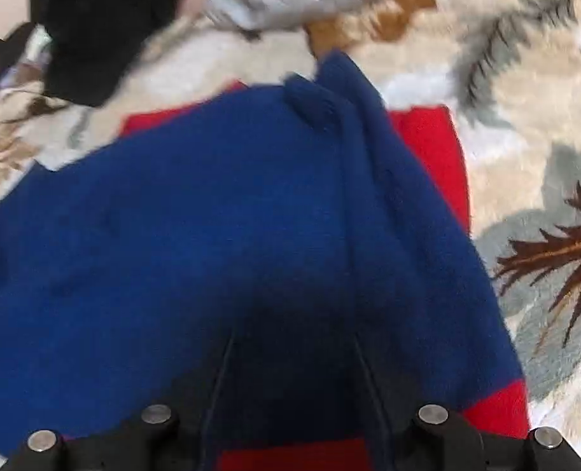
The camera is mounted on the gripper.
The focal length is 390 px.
Query: Please determine how far apart the spot at x=431, y=158 and the spot at x=175, y=464 are. Give it in centimeters. Reply in plain English.
Result: Between the spot at x=431, y=158 and the spot at x=175, y=464, the distance is 18.0 cm.
Query: Please determine how far apart the spot at x=238, y=175 and the spot at x=154, y=104 are. Give it in centimeters. Reply in plain English.
Result: Between the spot at x=238, y=175 and the spot at x=154, y=104, the distance is 18.7 cm.
Query: Please determine how far apart the spot at x=127, y=6 and the spot at x=245, y=187 are. Give it in centimeters. Reply in plain English.
Result: Between the spot at x=127, y=6 and the spot at x=245, y=187, the distance is 36.7 cm.
Query: I want the depth gap: how far behind the spot at x=175, y=464 is the spot at x=245, y=187, in centimeters? Reply in plain English.
Result: The difference in camera distance, the spot at x=245, y=187 minus the spot at x=175, y=464, is 15.0 cm.
Query: So is the spot at x=431, y=158 further from the camera than 10 cm, would you say? Reply YES or NO.
Result: YES
Query: Depth reading at the spot at x=154, y=104, in centimeters? Reply in plain English.
Result: The depth of the spot at x=154, y=104 is 35.0 cm.
